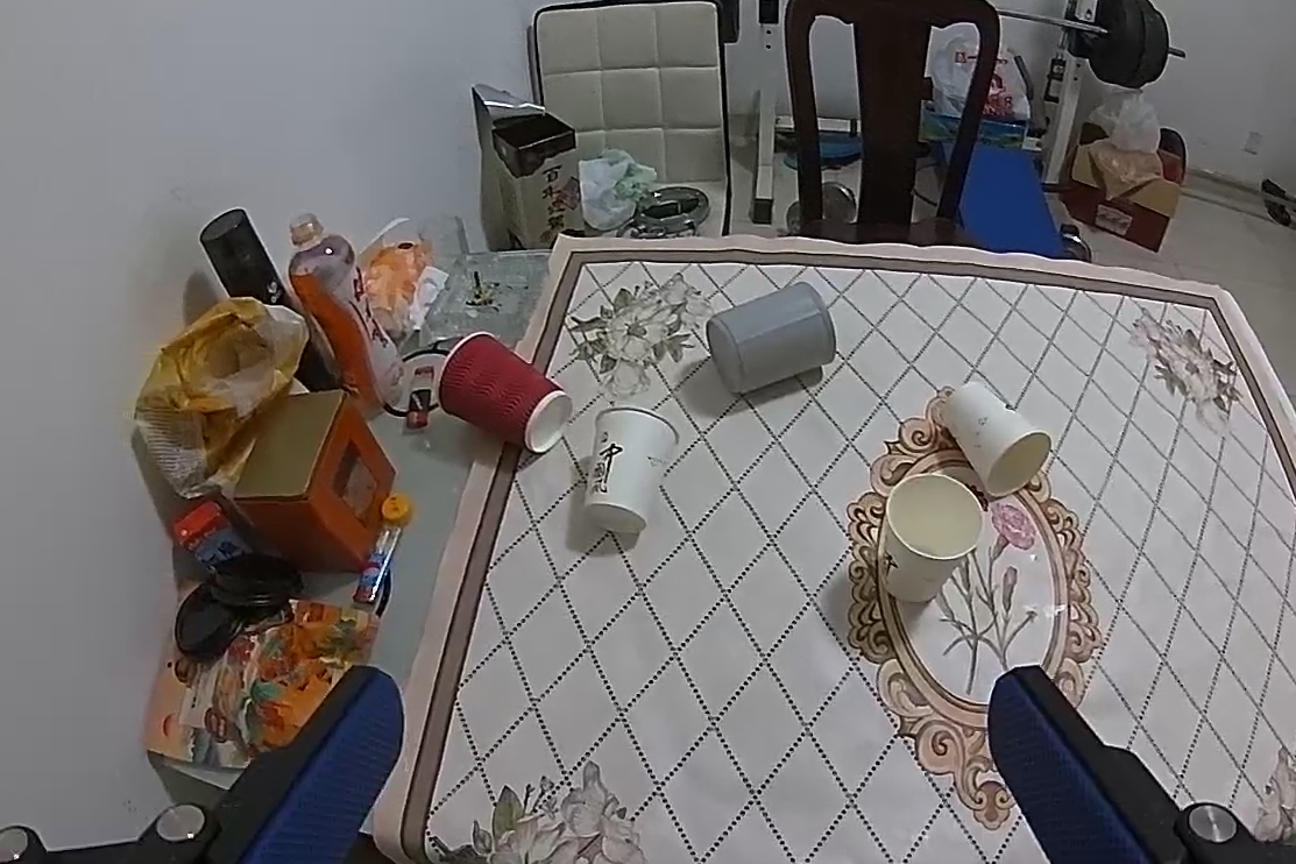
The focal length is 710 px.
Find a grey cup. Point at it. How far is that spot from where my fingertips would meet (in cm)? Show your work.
Where the fingertips would meet: pixel (689, 645), depth ≈ 13.1 cm
Grey cup: pixel (770, 339), depth ≈ 64.6 cm
Forward = object depth - fingertip depth = 64.6 - 13.1 = 51.5 cm
Right of the fingertips ≈ 7.3 cm
Down from the fingertips ≈ -14.5 cm
Straight-line distance = √(forward² + right² + down²) = √(51.5² + 7.3² + (-14.5)²) = 54.0 cm
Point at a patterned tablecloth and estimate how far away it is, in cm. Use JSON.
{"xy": [755, 696], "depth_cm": 51.2}
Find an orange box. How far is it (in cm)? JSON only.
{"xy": [314, 480], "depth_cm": 52.0}
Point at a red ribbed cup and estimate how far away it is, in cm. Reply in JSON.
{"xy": [501, 389], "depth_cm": 63.0}
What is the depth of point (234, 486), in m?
0.544
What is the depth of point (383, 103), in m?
0.840
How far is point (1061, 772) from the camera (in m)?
0.084
